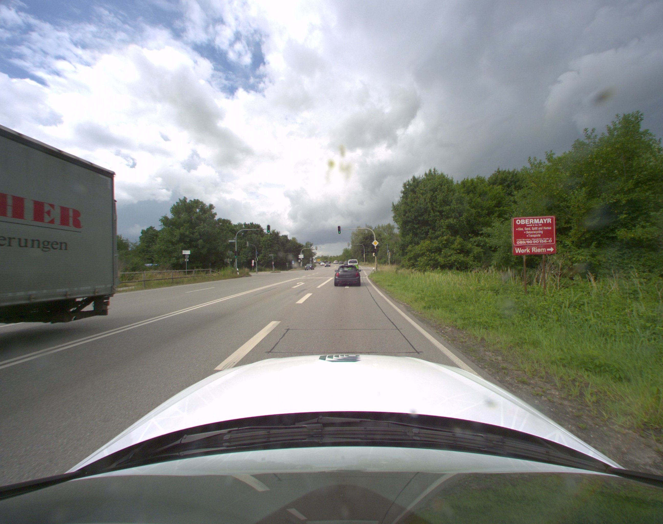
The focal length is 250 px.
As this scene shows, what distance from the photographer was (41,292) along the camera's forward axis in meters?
4.79

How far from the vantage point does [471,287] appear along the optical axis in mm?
9727

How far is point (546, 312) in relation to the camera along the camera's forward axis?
17.9 feet

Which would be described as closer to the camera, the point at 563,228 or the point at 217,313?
the point at 217,313

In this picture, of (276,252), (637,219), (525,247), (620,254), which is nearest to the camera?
(525,247)

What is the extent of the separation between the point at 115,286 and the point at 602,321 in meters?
10.5

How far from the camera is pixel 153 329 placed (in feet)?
19.6

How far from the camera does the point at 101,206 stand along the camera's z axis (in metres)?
6.06

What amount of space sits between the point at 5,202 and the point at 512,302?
10.9 metres

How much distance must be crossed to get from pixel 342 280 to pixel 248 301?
266 inches

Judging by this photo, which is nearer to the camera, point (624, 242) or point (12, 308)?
point (12, 308)

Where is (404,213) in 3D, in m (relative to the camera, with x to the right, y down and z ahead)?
(7.07, -4.85, 25.63)

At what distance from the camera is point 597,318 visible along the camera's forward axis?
4.59 m

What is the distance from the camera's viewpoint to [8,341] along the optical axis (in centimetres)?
447

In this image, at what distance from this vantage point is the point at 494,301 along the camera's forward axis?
6.99 metres

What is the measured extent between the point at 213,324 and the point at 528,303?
7.59 metres

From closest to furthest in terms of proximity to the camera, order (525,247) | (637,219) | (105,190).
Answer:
1. (105,190)
2. (525,247)
3. (637,219)

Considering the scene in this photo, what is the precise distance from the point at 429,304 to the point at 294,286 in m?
10.2

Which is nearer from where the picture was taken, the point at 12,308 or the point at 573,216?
the point at 12,308

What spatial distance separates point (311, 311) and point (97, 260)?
5533 millimetres

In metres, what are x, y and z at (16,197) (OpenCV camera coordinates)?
(-5.75, -1.12, 4.46)

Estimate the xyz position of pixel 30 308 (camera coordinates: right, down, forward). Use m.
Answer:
(-5.91, 0.92, 4.79)

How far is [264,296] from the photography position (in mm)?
11518
